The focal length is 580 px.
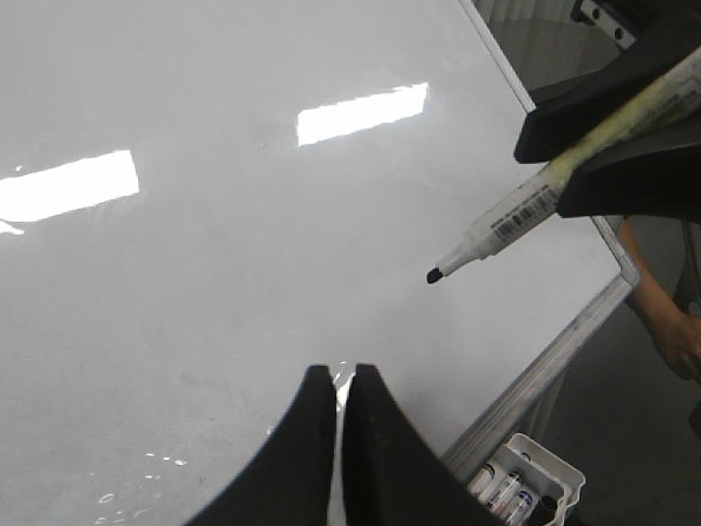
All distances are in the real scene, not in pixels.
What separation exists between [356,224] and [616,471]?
52.85 inches

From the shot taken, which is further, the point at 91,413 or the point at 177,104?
the point at 177,104

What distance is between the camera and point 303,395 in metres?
0.10

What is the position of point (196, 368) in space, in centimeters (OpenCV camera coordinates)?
(-6.8, 4.7, 26.0)

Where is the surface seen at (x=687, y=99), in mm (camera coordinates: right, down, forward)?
(108, -52, 187)

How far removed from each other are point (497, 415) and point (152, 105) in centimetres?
26.8

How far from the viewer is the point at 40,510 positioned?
0.21 m

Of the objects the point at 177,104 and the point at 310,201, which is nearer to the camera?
the point at 177,104

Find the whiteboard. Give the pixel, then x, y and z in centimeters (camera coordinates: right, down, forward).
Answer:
(202, 278), at (-7.1, 0.8, 27.8)

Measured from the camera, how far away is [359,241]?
1.159ft

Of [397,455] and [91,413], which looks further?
[91,413]

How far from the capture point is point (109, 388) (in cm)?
23.6

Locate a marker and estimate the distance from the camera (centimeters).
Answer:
(503, 224), 20.7 centimeters

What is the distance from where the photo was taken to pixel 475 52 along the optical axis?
0.54m

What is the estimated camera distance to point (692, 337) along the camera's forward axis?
3.021ft

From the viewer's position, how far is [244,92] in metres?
0.34

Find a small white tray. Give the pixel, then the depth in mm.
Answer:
(528, 482), 527 mm

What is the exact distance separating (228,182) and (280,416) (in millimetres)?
123

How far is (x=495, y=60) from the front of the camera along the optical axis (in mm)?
553

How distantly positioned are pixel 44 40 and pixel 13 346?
142mm
